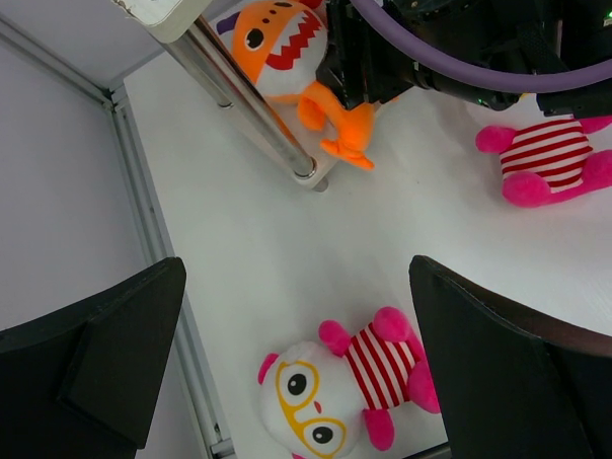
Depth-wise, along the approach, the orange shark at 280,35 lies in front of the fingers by 32.8 cm.
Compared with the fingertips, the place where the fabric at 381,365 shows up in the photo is lower.
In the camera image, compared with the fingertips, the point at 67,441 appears lower.
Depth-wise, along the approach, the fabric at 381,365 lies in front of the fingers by 6.0 cm.
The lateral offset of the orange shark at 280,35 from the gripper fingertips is 1.8 cm left.
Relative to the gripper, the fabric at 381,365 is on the right.
